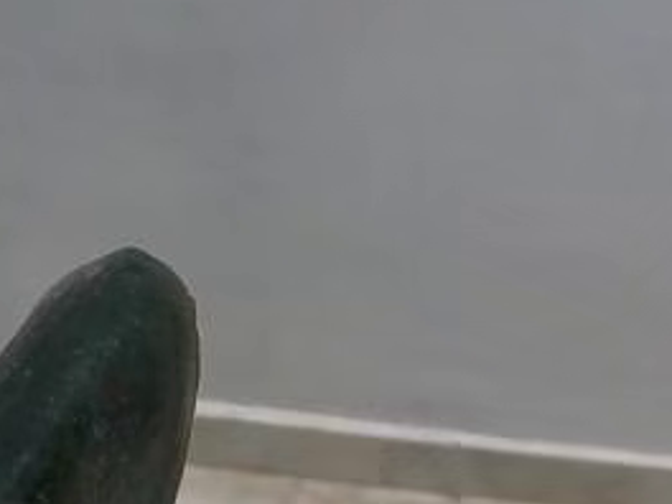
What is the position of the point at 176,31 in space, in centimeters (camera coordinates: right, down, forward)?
(-13.6, -19.0, 93.2)

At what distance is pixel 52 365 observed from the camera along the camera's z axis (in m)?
0.079

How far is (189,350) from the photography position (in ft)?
0.338

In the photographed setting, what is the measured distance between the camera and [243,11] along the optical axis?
0.912 meters

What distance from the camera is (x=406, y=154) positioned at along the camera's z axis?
95.8 centimetres

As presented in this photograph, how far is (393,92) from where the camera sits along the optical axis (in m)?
0.926

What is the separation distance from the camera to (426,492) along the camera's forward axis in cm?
119.3

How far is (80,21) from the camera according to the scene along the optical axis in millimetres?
943

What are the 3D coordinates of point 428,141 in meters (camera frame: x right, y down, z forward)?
(0.086, -0.100, 0.947)

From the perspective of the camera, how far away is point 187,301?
0.104 m

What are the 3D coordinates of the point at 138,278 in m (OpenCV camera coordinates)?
(-0.018, 0.003, 0.096)

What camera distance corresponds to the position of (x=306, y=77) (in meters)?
0.933
